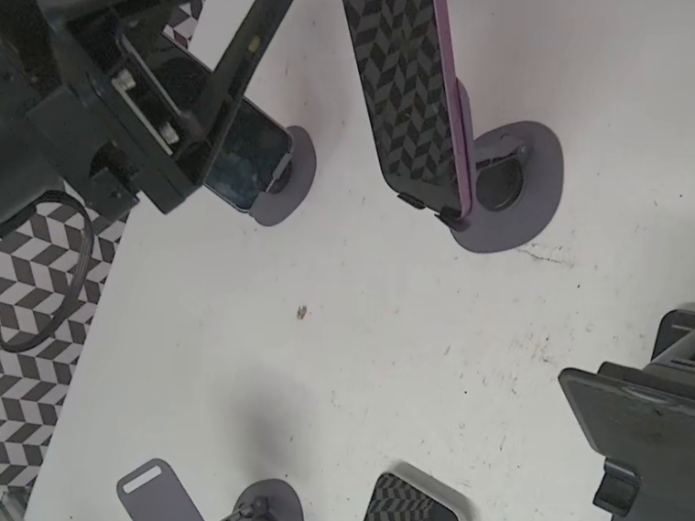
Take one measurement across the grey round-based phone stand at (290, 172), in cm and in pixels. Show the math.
Real size: about 8.3 cm
Opposite edges: (268, 225), (308, 134)
Size in the image = sqrt((308 - 268)^2 + (225 - 134)^2) = 99 px
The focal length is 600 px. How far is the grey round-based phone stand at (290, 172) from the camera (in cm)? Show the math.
Depth = focal length * real size / size in the image = 600 * 8.3 / 99 = 50.3 cm
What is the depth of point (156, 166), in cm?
20.5
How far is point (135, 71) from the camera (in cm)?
19.7
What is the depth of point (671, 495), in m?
0.260
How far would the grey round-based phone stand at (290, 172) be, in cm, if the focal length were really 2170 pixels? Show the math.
Depth = focal length * real size / size in the image = 2170 * 8.3 / 99 = 181.9 cm
